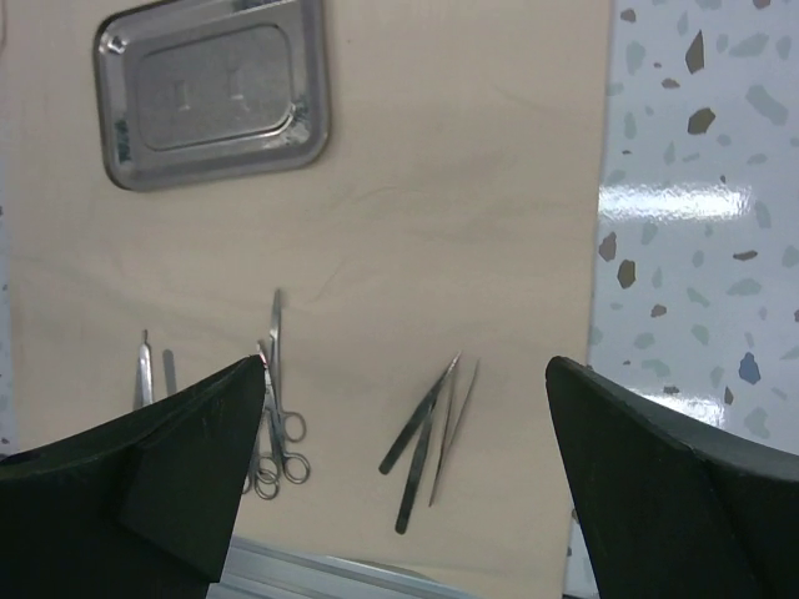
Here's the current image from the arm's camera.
the cloth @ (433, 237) side relative to gripper (left/right) ... right
jaw tip to the tweezers @ (422, 414) distance (cm) ... 26.5
TCP to the cloth along tool axis (cm) ... 20.9
